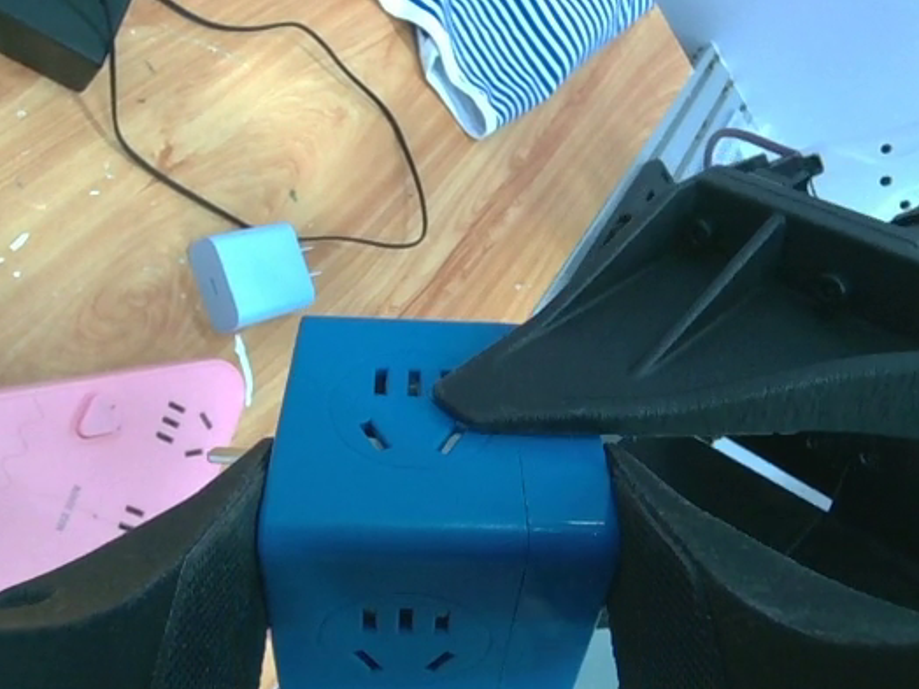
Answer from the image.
From the viewpoint of someone looking back toward the camera, is the blue cube socket right of the white charger? Format: JSON
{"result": "no"}

Is less or more of the white charger found on the photo's left half than on its right half? Format: JSON
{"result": "more"}

If this were one lens of a stereo pair, which would show the larger disparity between left and right images: the blue cube socket or the white charger? Format: JSON
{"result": "the blue cube socket"}

